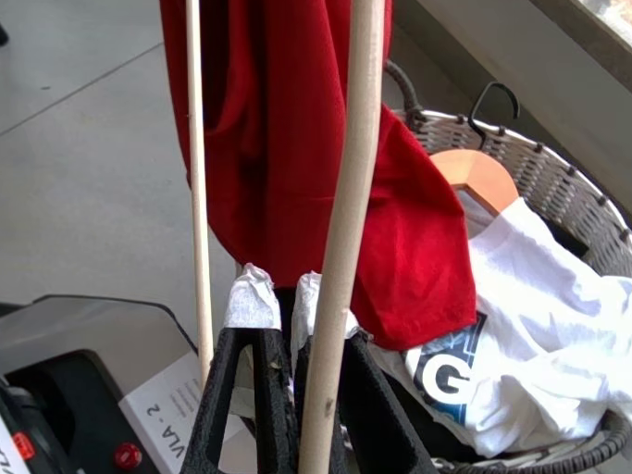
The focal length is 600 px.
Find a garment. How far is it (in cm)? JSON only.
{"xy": [570, 352], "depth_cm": 48.8}
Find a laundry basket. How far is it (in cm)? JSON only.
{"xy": [558, 190], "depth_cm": 57.6}
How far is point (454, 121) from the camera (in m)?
0.608
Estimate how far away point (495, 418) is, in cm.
48.2
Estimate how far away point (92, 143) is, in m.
1.043
